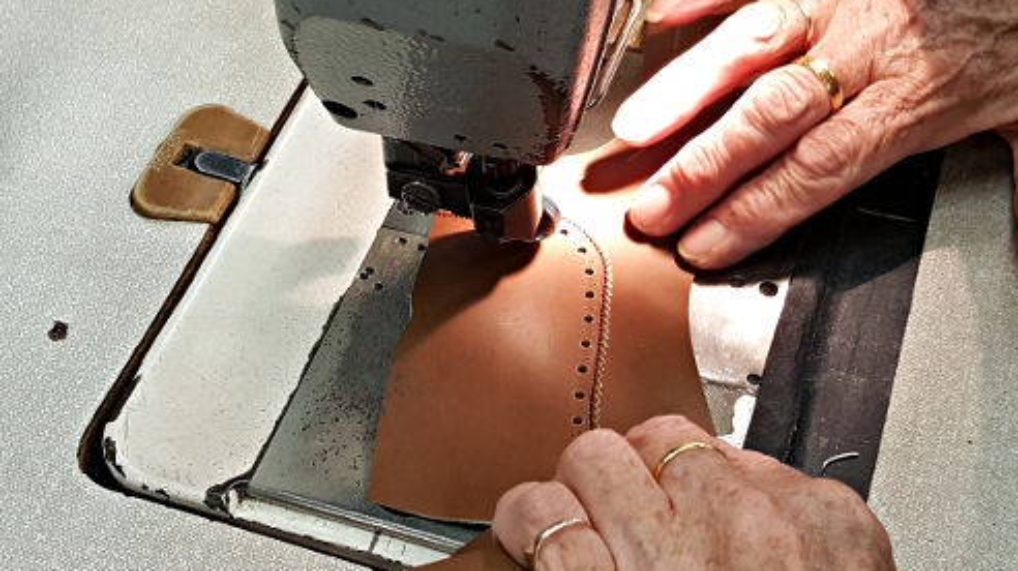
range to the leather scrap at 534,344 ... 49.6 centimetres
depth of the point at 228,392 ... 48.7 centimetres
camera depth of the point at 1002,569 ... 48.0 centimetres
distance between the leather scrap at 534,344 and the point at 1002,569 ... 14.4 centimetres
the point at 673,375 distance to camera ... 50.1 centimetres
